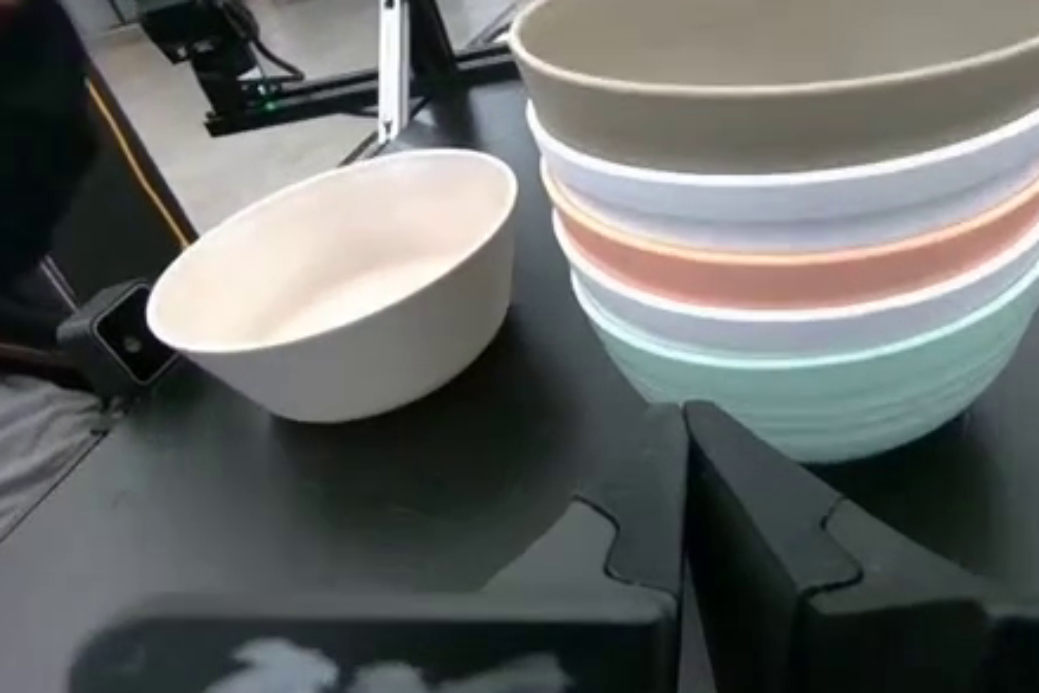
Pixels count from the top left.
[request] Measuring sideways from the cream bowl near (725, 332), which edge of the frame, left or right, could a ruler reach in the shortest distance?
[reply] right
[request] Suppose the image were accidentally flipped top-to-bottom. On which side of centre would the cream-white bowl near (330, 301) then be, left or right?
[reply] left
